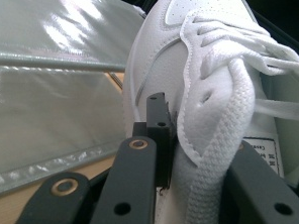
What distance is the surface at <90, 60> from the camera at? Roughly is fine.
From the viewpoint of this photo, the surface at <90, 60> is 62 centimeters away.
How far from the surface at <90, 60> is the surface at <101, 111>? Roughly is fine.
Between the surface at <101, 111> and the surface at <90, 60>, the distance is 20 centimeters.
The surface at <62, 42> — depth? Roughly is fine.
In camera coordinates, the surface at <62, 42> has a depth of 61 centimeters.
